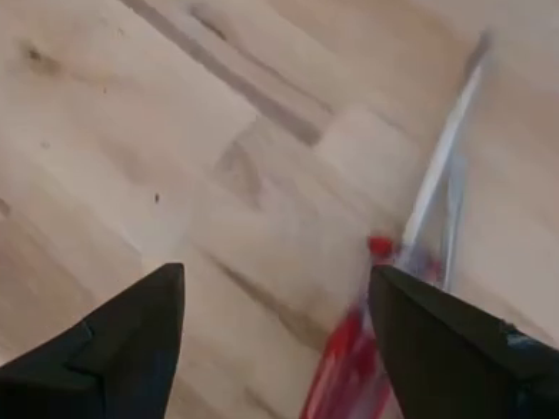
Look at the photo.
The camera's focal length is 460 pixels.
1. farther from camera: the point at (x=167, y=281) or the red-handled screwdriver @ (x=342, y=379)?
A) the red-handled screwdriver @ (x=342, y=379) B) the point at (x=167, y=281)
A) the red-handled screwdriver @ (x=342, y=379)
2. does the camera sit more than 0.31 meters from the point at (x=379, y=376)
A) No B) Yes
A) No
